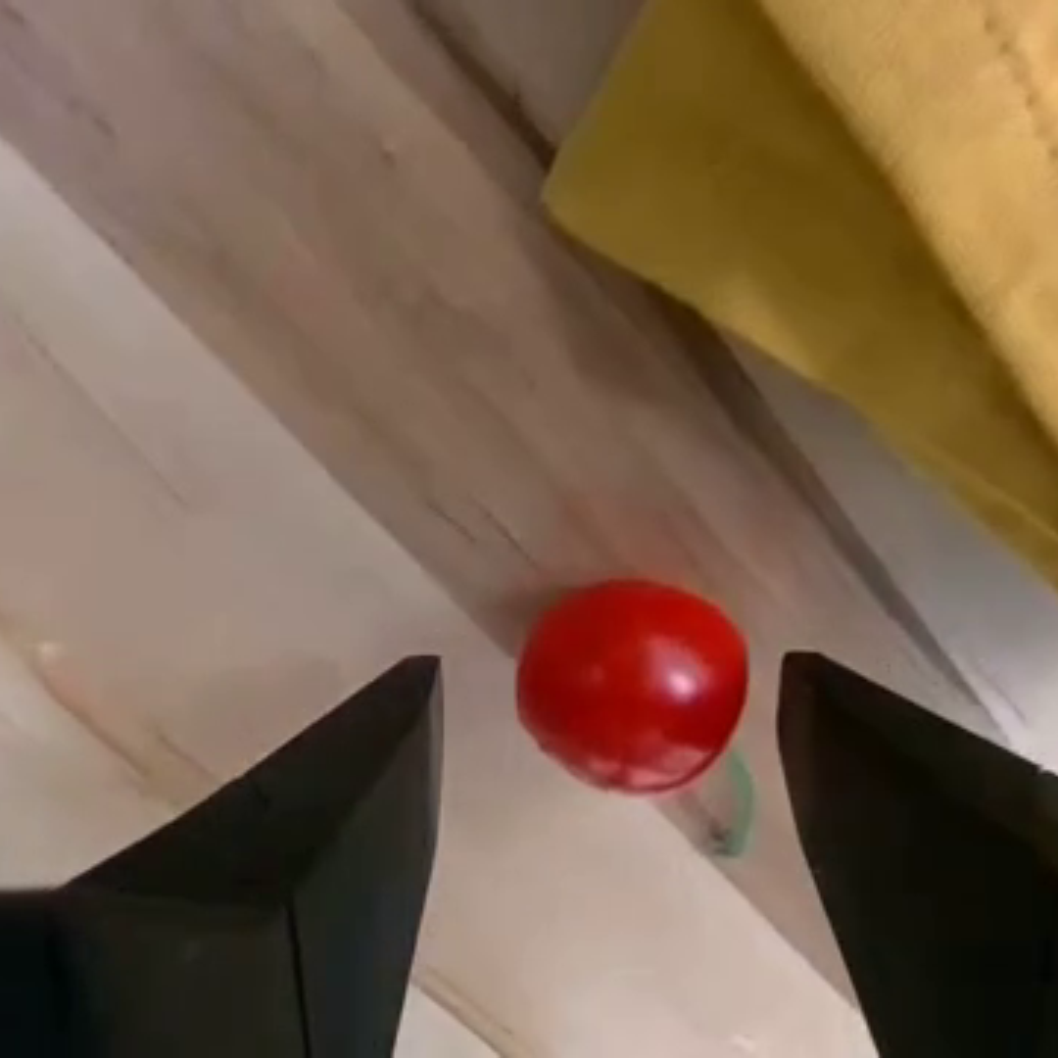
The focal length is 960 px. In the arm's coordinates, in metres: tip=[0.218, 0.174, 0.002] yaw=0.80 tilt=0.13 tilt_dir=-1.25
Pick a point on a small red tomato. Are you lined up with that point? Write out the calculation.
Small red tomato: pixel (636, 659)
Going straight down, the gripper lands at: (625, 691)
Offset right in the picture ≈ 0.001 m
Offset up in the picture ≈ 0.008 m
Picture right, in the arm's axes = (cos(yaw), sin(yaw)) = (cos(0.80), sin(0.80)) = (0.697, 0.717)
Picture up, in the arm's axes = (-sin(yaw), cos(yaw)) = (-0.717, 0.697)
Move = offset right × picture right + offset up × picture up = 0.001 × (0.697, 0.717) + 0.008 × (-0.717, 0.697) = (-0.005, 0.006) m
Goal = tip + move = (0.218, 0.174) + (-0.005, 0.006) = (0.213, 0.180) m
Distance to move = √((-0.005)² + 0.006²) = 0.008 m
Lined up (within 0.02 m)? 0.008 < 0.02, so yes
